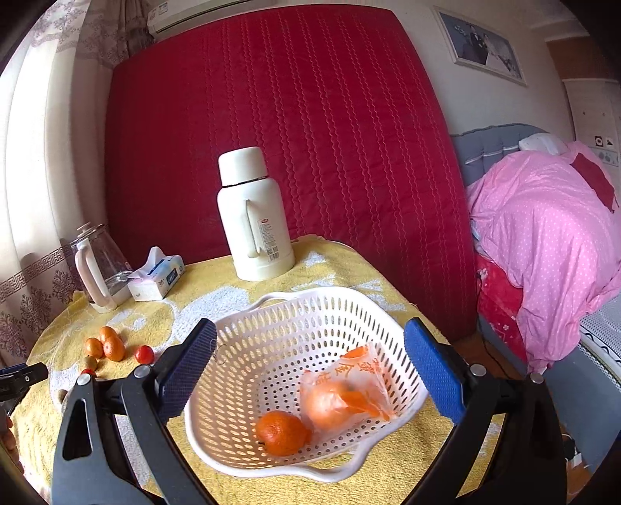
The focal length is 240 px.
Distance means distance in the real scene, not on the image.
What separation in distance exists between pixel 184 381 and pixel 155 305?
1.405ft

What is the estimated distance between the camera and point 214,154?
0.905 metres

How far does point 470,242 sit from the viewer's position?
3.149 ft

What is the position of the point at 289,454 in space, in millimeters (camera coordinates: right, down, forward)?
(-14, 153, 136)

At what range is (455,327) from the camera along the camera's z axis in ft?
3.286

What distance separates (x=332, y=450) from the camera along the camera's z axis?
0.141m

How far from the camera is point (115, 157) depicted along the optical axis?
870 mm

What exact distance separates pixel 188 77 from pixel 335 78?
0.729 meters

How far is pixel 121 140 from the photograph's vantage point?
2.810 ft

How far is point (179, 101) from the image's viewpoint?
85.0cm

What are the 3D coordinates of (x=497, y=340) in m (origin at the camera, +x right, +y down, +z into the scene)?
(0.896, 0.405, 0.806)

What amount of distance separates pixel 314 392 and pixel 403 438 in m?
0.087

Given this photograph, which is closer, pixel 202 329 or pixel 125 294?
pixel 202 329

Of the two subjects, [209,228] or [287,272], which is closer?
[287,272]

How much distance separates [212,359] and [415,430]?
0.629ft

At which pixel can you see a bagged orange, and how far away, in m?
(342,398), 0.143 m

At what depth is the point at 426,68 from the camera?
109.6cm

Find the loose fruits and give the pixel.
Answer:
(111, 348)

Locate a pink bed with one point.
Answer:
[543, 241]

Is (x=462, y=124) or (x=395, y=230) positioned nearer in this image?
(x=395, y=230)
